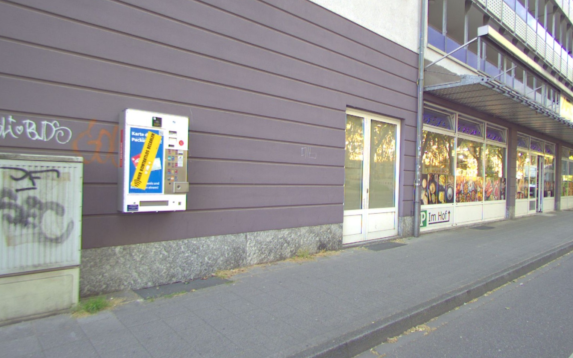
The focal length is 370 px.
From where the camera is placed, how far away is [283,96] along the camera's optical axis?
553 cm

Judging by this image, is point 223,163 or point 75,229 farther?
point 223,163

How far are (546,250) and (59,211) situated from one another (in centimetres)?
810

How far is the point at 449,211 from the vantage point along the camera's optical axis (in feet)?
31.0

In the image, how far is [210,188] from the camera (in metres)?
4.79

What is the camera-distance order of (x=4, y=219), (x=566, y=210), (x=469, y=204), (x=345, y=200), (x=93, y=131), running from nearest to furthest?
(x=4, y=219)
(x=93, y=131)
(x=345, y=200)
(x=469, y=204)
(x=566, y=210)

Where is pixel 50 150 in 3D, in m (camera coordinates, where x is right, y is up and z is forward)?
(-2.25, 0.26, 3.68)

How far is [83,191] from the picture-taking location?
12.6 ft

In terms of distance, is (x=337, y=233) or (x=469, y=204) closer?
(x=337, y=233)

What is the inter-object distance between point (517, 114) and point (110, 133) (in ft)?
37.5

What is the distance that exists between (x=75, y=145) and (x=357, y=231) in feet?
15.9

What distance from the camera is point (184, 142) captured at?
14.0 feet

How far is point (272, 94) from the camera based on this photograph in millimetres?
5460

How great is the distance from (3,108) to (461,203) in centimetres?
974

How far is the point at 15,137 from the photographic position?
348cm

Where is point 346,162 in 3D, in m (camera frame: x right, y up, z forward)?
(1.09, 0.29, 6.73)

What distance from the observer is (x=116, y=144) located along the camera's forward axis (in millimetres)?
4034

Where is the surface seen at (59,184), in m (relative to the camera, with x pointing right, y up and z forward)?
(-2.02, -0.05, 3.42)

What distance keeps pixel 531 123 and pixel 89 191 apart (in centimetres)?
1408

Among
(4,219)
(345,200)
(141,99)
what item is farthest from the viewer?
(345,200)

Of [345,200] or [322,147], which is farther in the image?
[345,200]

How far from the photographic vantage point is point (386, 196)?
25.1 ft

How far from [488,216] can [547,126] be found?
484 centimetres
